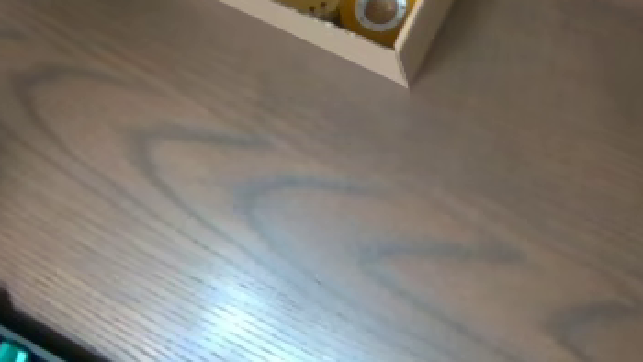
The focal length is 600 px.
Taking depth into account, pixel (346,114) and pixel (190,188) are 5.1 inches apart.
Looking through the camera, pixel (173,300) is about 17.7 inches away.
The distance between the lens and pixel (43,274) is 18.6 inches.
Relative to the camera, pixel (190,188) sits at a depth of 17.7 inches.
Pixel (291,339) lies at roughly 17.0 inches from the camera.
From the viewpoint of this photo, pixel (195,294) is 17.6 inches away.
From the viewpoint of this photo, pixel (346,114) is 16.9 inches away.
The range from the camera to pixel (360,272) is 16.6 inches.
